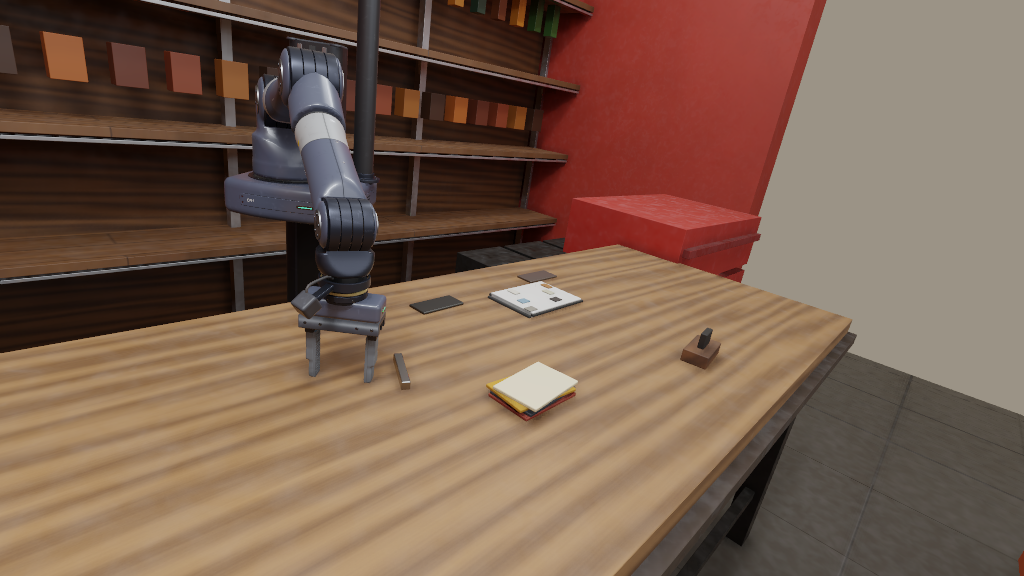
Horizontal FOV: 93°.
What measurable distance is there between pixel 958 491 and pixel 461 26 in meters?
3.23

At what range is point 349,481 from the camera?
54.8 cm

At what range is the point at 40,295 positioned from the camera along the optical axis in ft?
6.06

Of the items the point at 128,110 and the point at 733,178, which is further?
the point at 733,178

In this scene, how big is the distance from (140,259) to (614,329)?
166.9 centimetres

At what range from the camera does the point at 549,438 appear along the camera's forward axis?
0.67 m

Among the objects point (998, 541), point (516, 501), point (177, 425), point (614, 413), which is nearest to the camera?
point (516, 501)

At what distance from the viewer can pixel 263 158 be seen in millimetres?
1116

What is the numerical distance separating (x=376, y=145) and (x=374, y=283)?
0.96m

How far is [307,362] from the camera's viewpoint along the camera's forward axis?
0.77 meters

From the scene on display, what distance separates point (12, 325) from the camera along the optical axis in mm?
1817

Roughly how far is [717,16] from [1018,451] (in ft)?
8.57

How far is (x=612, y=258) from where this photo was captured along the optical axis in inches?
63.75

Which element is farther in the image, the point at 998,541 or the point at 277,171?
the point at 998,541

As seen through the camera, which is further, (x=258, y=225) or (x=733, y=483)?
(x=258, y=225)

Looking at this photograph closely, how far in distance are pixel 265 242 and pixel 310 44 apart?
3.403 feet

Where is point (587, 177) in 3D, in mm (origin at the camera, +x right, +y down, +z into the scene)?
(488, -714, 3179)

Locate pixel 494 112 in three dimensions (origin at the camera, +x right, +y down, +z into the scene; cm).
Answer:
(-10.2, -102.0, 285.7)

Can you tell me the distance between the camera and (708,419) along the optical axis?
30.53 inches

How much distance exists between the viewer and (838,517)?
5.850 feet

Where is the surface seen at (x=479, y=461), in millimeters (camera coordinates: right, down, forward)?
(-40, 215, 609)

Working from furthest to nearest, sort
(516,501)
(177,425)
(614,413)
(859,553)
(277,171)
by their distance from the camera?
(859,553) → (277,171) → (614,413) → (177,425) → (516,501)

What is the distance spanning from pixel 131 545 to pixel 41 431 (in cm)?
23.0
